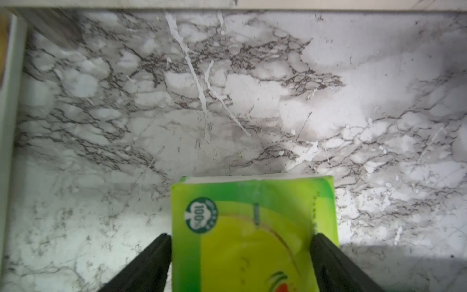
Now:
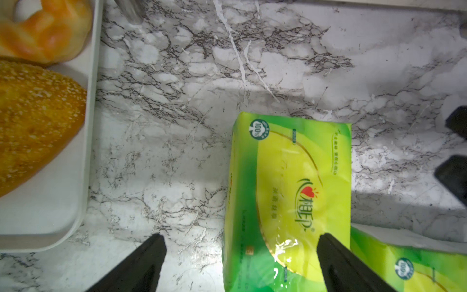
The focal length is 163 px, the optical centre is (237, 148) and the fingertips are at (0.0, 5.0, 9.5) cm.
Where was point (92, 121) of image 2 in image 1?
[9, 173]
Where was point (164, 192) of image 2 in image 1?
[103, 258]
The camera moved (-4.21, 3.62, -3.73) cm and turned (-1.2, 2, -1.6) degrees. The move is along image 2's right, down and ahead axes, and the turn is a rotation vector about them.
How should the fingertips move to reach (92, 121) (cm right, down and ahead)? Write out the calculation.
Same point in image 1: (9, 173)
Lens distortion: small
Without the rotation = (9, 173) rotated by (1.2, -2, 1.6) degrees = (-9, 164)
Disparity in x = -9 - 92 = -101 px
Pixels from centre = -9 - 237 = -246 px
Depth = (focal length * move right - pixels from centre * move ahead) / disparity = (163 * (-4.21) - (-246) * (-3.73)) / (-101) = (-686.23 - 917.58) / (-101) = -1603.81 / (-101) = 15.9 cm
Right of the camera = (x - centre x) * depth / focal length = (92 - 237) * 15.9 / 163 = -14.1 cm
Down from the camera = (y - centre y) * depth / focal length = (121 - 148) * 15.9 / 163 = -2.6 cm
Offset = (right, down, depth) - fingertips = (-14.1, -2.6, 15.9) - (0.0, 5.0, 9.5) = (-14.1, -7.6, 6.4) cm
Is that point where the fingertips would close? no
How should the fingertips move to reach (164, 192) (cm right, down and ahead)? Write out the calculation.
Same point in image 1: (103, 258)
Lens distortion: small
Without the rotation = (103, 258) rotated by (1.2, -2, 1.6) degrees = (92, 252)
Disparity in x = 92 - 164 = -72 px
Pixels from centre = 92 - 237 = -145 px
Depth = (focal length * move right - pixels from centre * move ahead) / disparity = (163 * (-4.21) - (-145) * (-3.73)) / (-72) = (-686.23 - 540.85) / (-72) = -1227.08 / (-72) = 17.0 cm
Right of the camera: about -7.7 cm
Down from the camera: about 4.3 cm
Offset = (right, down, depth) - fingertips = (-7.7, 4.3, 17.0) - (0.0, 5.0, 9.5) = (-7.7, -0.7, 7.5) cm
Is that point where the fingertips would close? no
